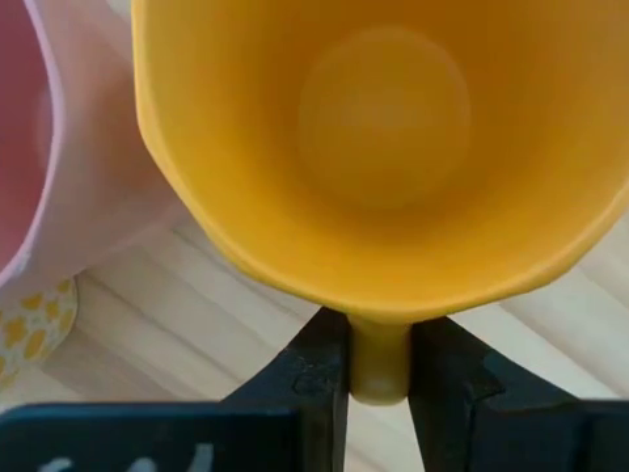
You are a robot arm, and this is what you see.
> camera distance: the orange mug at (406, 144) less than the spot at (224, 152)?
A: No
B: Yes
A
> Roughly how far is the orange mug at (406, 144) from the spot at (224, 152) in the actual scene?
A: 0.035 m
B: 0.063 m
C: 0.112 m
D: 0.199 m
B
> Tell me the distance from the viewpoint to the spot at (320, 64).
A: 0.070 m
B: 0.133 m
B
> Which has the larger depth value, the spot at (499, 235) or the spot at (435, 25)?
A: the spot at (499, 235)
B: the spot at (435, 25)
B
